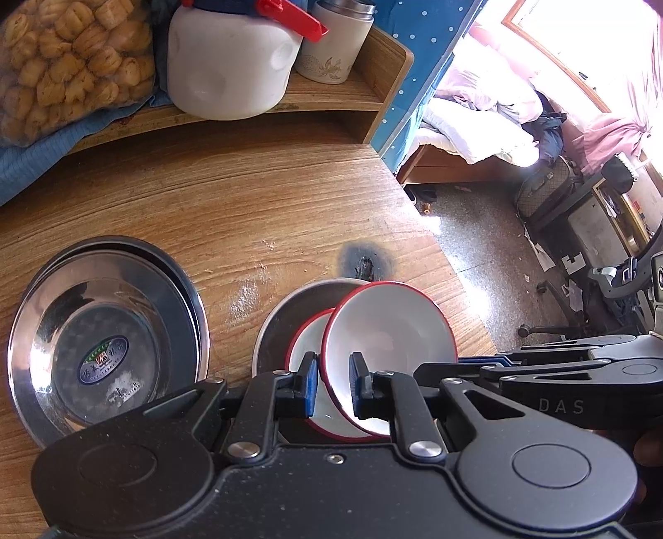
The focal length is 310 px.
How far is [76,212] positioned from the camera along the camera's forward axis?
0.21 metres

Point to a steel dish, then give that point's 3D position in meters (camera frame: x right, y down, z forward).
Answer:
(286, 314), at (-0.029, 0.019, 0.187)

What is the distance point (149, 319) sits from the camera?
191 millimetres

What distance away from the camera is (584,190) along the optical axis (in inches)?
53.51

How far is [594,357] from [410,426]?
0.13m

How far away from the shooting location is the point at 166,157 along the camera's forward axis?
271mm

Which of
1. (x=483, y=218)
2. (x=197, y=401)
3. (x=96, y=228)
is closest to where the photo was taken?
(x=197, y=401)

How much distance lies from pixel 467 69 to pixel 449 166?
1.737ft

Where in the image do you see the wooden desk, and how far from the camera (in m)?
[257, 194], 0.284 m

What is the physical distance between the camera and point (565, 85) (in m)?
1.36

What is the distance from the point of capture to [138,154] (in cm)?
26.2

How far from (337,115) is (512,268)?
1.50 m

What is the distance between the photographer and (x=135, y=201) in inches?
9.42

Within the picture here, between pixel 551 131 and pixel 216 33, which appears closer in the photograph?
pixel 216 33

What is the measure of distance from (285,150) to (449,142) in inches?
36.73

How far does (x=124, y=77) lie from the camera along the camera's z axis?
0.16 m

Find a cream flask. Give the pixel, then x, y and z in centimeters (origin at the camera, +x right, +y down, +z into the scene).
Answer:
(331, 54), at (-0.3, -23.9, 25.9)

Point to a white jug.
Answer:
(232,66)

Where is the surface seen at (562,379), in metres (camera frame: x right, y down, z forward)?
(0.097, 0.041, 0.101)

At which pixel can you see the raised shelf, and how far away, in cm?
[331, 99], 28.5 cm

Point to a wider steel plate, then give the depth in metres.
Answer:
(99, 344), 0.173 metres

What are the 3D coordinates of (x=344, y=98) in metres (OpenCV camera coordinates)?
(0.011, -0.200, 0.293)

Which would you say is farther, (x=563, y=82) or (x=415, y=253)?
(x=563, y=82)
